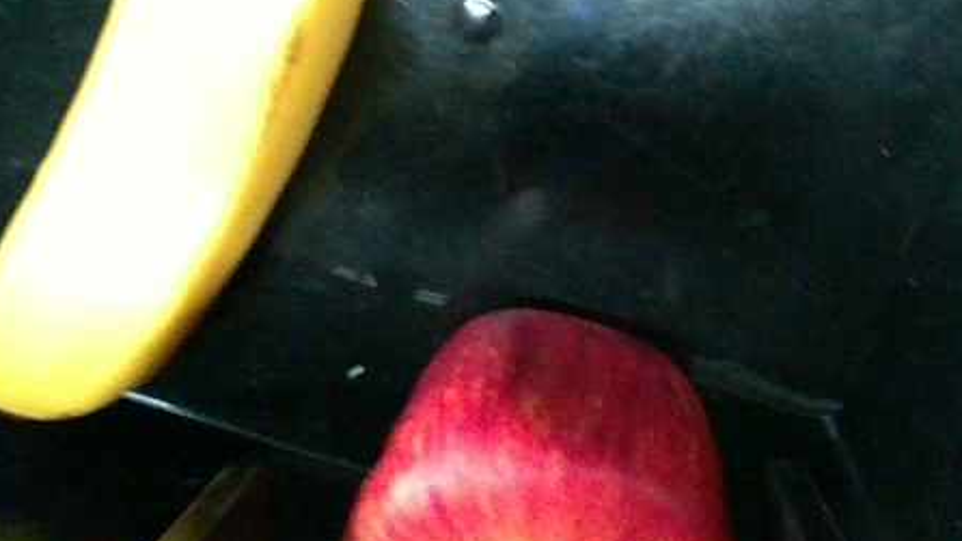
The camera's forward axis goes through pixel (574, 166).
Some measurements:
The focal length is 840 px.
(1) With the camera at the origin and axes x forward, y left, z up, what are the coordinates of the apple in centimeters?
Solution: (12.3, 0.6, -5.3)
